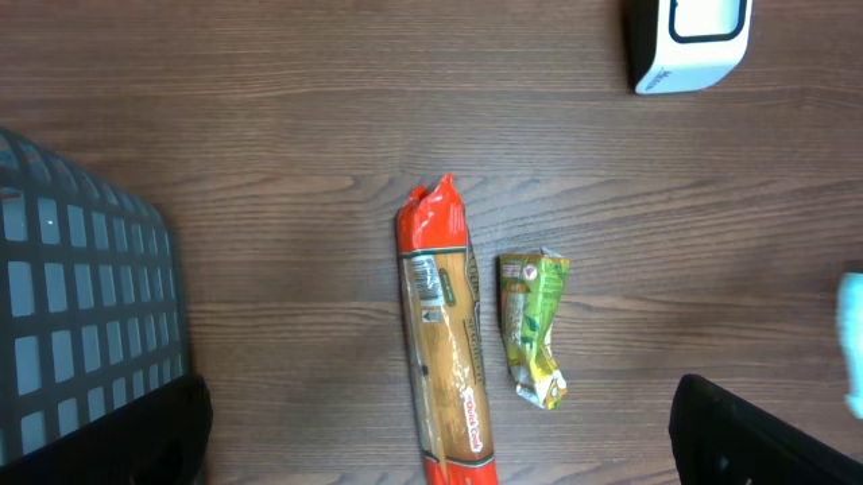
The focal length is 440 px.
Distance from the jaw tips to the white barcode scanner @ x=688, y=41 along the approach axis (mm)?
367mm
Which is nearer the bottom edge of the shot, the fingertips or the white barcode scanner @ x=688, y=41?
The fingertips
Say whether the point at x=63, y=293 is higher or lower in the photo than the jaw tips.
Higher
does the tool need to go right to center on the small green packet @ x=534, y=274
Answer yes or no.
Yes
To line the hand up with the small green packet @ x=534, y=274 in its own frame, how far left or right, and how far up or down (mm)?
Right by 85mm; down by 117mm
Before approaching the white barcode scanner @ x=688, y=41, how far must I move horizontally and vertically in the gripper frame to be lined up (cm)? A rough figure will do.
Right by 23cm; up by 6cm
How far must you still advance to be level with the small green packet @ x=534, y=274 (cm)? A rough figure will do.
26cm
